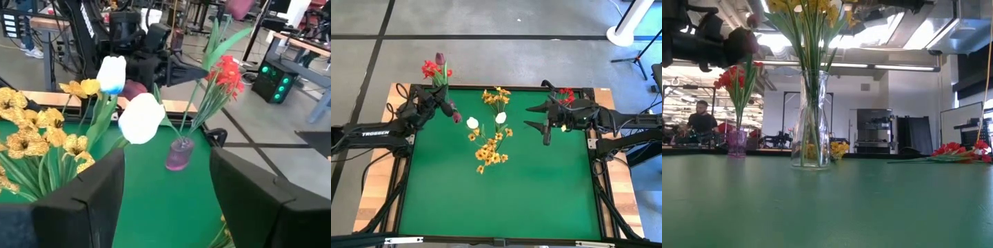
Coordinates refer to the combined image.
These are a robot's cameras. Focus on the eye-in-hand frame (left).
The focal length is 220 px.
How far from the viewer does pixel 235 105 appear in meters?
3.052

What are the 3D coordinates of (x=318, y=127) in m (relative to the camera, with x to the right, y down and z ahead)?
(1.882, 0.047, 2.954)

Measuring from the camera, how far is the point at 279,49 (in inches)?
139.15

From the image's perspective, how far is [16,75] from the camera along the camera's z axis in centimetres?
238.9

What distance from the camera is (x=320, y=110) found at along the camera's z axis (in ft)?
9.917

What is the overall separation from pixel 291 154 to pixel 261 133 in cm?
36.3

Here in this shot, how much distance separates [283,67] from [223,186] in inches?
140.43

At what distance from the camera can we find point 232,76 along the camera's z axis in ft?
1.657

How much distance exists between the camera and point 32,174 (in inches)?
9.09

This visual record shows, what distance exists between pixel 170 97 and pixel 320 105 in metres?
1.894

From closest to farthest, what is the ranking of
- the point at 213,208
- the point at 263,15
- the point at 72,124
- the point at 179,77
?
the point at 179,77, the point at 213,208, the point at 72,124, the point at 263,15

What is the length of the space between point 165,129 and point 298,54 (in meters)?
3.338

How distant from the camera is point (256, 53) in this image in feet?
14.506

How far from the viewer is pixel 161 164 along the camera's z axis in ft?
1.925

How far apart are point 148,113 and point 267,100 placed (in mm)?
3494

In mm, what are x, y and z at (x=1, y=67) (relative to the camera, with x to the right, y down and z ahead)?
(-1960, -674, 2470)

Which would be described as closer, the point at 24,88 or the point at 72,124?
the point at 72,124

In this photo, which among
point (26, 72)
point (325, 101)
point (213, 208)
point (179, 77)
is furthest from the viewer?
point (325, 101)

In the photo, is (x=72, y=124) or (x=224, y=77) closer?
(x=224, y=77)

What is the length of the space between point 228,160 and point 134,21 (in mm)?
417

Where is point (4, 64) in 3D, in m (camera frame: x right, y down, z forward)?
(-1.989, -0.729, 2.552)

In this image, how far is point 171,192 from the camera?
1.697 feet

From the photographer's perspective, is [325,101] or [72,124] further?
[325,101]
